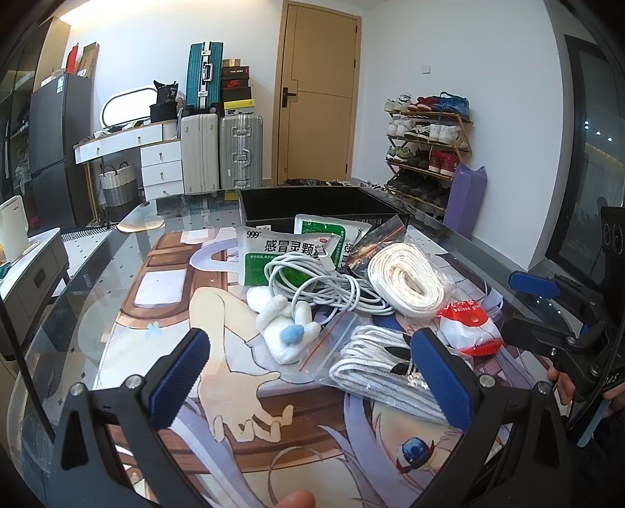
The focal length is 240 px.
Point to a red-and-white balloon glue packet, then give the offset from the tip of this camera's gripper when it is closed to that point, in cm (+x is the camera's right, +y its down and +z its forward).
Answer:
(467,326), offset (13.6, 2.3, 4.0)

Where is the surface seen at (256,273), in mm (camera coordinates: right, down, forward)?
(-46, 12, 199)

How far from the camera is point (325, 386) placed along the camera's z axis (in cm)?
14.7

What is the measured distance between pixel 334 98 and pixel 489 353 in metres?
2.720

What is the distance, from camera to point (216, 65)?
129.6cm

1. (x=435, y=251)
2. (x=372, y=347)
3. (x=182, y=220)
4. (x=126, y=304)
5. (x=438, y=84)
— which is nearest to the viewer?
(x=372, y=347)

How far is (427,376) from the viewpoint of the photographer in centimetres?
8.9

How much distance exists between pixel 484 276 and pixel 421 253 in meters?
0.166

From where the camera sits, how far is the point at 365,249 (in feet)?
0.773

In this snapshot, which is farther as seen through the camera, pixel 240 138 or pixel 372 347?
pixel 240 138

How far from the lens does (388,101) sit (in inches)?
60.93

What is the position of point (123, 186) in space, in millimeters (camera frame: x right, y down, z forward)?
(-1506, -589, 1420)

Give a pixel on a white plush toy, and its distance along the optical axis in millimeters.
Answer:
(287, 328), 145 millimeters

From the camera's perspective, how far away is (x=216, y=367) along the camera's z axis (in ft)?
0.494

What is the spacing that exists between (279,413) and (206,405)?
0.159 ft

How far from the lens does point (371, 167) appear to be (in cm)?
237.5

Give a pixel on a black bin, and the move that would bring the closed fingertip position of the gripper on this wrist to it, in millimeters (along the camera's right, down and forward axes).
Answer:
[313, 205], offset (3, -110, 201)

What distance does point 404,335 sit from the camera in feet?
0.522

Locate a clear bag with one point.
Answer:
[406,278]

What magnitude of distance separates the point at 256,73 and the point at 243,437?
2.542 m

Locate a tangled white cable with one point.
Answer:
(313, 281)

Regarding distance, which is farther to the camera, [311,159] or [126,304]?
[311,159]
